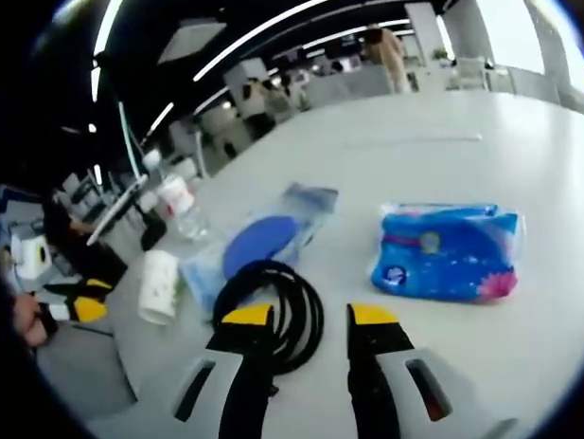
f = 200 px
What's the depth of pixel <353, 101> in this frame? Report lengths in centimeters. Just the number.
83.1
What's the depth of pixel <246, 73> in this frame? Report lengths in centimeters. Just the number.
284.8
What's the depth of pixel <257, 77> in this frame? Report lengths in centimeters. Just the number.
295.6
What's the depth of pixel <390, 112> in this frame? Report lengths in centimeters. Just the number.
48.8
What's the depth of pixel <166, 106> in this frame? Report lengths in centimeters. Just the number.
320.8
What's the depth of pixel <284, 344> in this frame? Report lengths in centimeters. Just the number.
12.9
